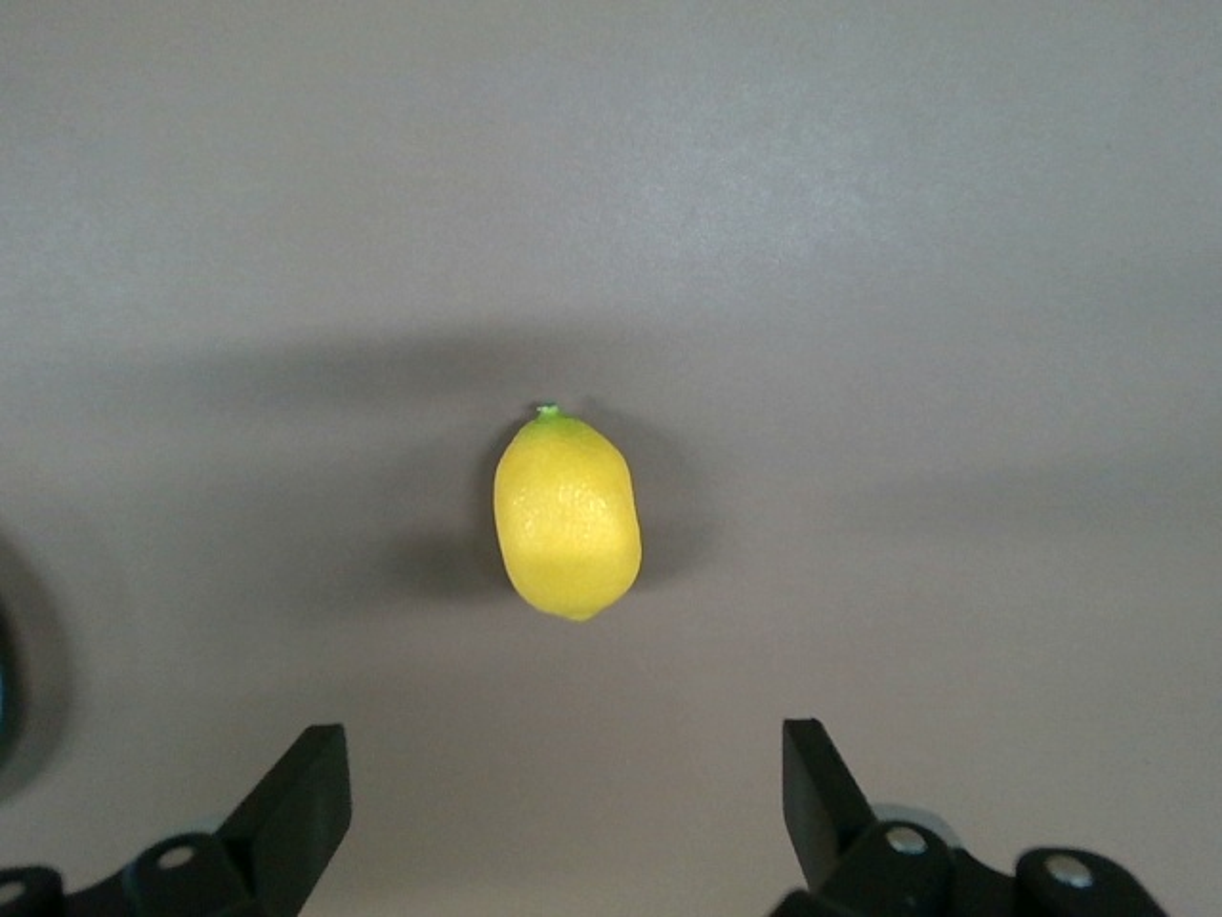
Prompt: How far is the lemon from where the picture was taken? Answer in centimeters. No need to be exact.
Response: 29

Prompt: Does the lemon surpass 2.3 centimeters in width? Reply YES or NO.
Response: YES

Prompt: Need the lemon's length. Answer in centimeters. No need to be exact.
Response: 9

